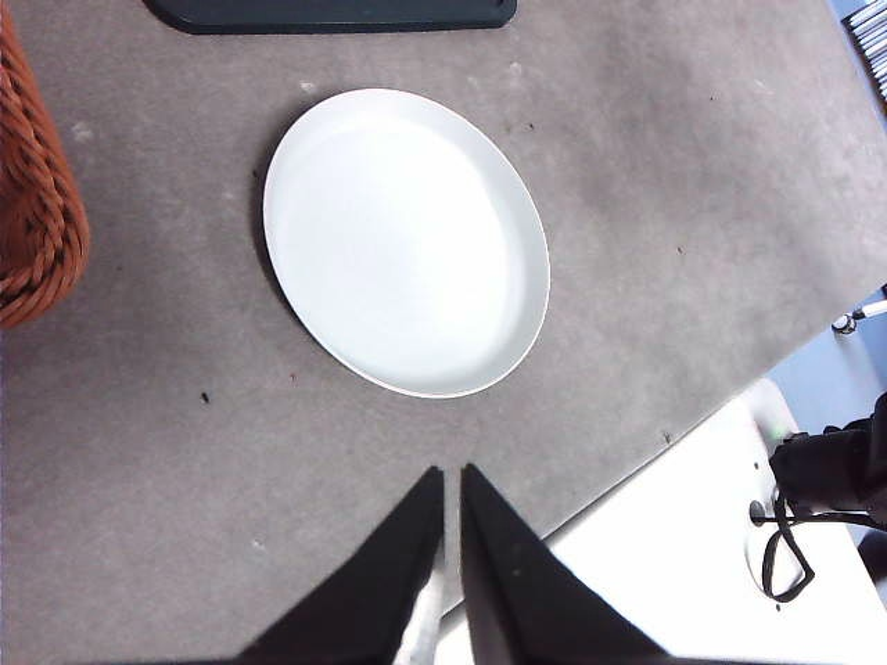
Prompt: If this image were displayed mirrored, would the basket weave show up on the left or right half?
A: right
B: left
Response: A

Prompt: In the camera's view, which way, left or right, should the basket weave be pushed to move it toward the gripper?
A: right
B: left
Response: A

